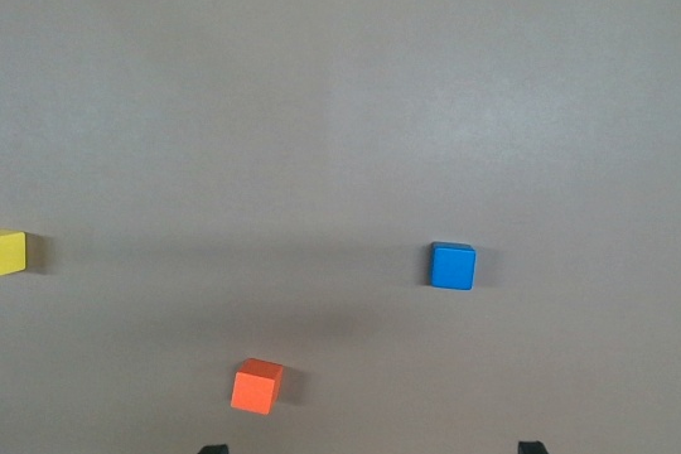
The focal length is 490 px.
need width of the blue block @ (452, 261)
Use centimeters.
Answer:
About 5.3 cm, judging by the image.
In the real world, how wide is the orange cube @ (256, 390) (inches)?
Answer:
2.2 in, roughly.
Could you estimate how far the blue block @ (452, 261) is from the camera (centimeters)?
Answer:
Depth: 58.5 cm.
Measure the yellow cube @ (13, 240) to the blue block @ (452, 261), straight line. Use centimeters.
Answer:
Approximately 54.4 cm.
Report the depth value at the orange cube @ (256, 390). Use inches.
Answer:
Close to 24.4 in.
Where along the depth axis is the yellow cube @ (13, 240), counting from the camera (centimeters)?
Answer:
Depth: 60.1 cm.
